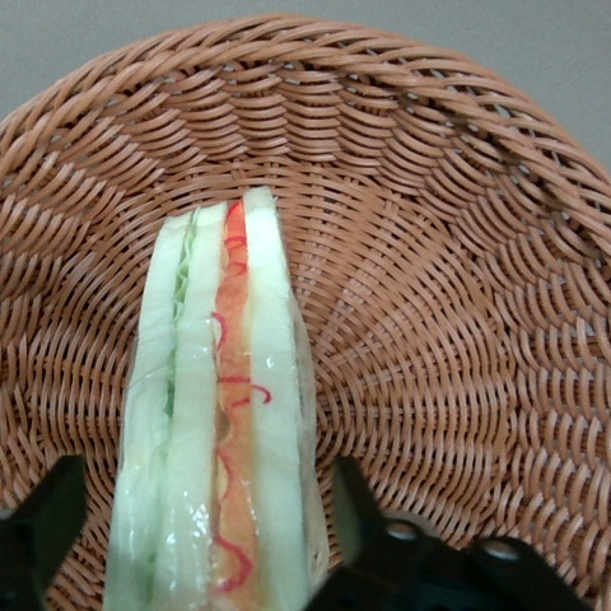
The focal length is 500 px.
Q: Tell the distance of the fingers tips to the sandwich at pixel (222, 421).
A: Around 1.5 inches, I'd say.
